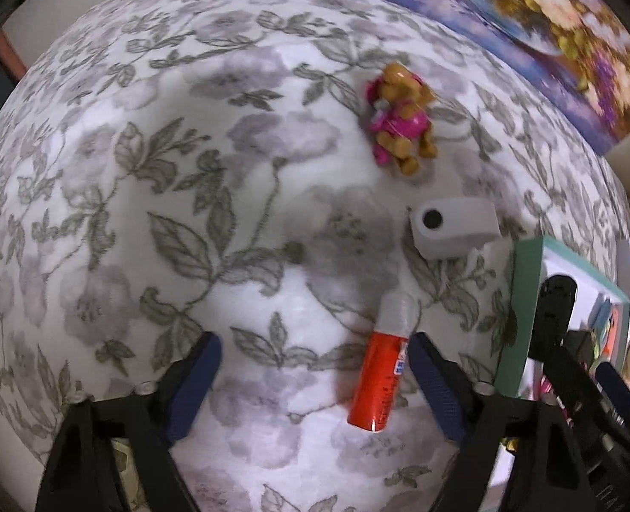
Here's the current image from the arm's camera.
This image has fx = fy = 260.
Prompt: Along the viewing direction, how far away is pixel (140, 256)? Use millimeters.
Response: 134 millimeters

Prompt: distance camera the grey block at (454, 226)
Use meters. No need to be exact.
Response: 0.11 meters

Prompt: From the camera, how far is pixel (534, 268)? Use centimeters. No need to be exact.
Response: 13 centimeters

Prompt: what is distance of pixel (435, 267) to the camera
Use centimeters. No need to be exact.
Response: 15 centimeters

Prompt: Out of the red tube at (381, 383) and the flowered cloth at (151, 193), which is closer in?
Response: the red tube

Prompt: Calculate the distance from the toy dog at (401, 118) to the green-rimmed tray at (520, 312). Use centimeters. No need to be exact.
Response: 15 centimeters

